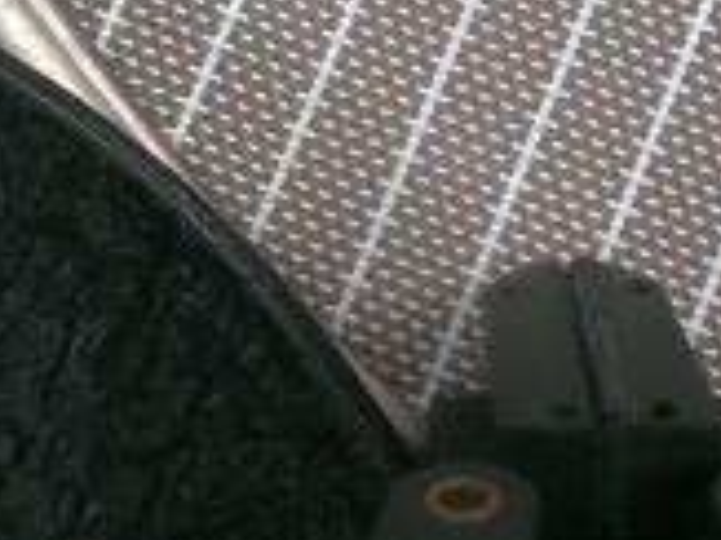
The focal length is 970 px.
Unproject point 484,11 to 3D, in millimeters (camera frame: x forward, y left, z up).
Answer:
(113, -15, 31)

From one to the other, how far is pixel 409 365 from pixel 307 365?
3.5 cm

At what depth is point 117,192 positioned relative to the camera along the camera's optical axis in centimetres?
9.6

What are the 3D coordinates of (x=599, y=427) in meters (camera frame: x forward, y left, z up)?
(0.074, -0.019, -0.012)

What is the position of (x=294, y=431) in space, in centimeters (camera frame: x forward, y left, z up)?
(8.3, 0.5, -1.4)

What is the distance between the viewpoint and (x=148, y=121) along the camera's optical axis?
116 millimetres

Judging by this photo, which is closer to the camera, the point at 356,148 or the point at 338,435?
the point at 338,435

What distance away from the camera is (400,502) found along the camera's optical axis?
0.070 meters

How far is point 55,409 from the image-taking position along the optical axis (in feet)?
0.332

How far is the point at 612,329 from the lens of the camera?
83 millimetres

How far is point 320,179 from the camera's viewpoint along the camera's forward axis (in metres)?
0.114

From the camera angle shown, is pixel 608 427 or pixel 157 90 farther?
pixel 157 90

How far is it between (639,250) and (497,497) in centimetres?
5.1

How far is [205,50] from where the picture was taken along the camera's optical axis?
116 mm

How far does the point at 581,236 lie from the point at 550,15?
0.087 ft

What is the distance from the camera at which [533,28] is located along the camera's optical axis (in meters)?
0.113

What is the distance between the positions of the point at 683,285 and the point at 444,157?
3.2cm

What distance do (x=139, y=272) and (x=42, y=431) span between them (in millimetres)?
20

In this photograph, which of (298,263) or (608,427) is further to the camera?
(298,263)

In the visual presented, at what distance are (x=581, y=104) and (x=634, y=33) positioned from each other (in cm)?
1.1

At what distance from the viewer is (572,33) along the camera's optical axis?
0.369ft
